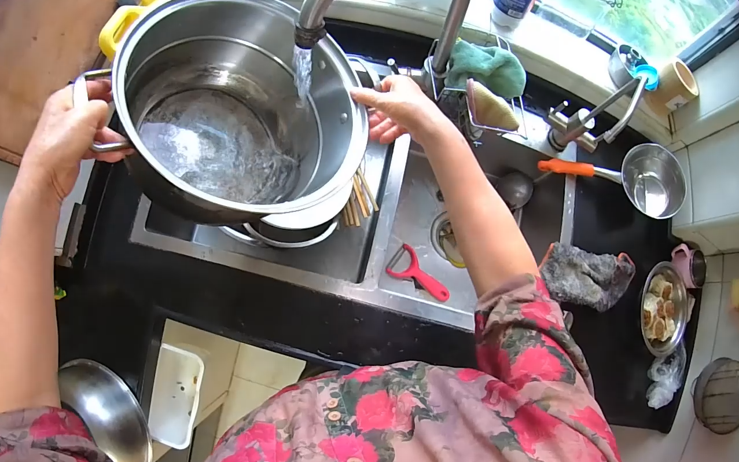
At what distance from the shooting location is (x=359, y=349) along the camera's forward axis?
52.9 cm

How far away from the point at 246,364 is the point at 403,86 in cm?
124.1

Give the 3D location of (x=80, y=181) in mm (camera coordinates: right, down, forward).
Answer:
(-502, -113, 480)

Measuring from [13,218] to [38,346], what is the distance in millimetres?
104

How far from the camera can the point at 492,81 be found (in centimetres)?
49.8

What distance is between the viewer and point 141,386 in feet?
1.60

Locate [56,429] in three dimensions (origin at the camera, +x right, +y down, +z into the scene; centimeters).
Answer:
(-24.0, 14.7, 16.2)

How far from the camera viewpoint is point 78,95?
0.22 m

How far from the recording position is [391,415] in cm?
28.6

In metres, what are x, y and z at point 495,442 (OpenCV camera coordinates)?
(0.097, 0.143, 0.209)

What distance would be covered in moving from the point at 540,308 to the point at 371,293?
0.28m

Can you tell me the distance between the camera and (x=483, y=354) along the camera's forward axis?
0.35 meters

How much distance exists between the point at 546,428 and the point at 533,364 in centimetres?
7.1

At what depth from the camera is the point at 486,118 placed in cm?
49.0

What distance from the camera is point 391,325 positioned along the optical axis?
0.53 m

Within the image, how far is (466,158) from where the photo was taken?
1.234 ft

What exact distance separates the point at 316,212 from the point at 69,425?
474mm

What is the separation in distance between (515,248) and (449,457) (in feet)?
0.74
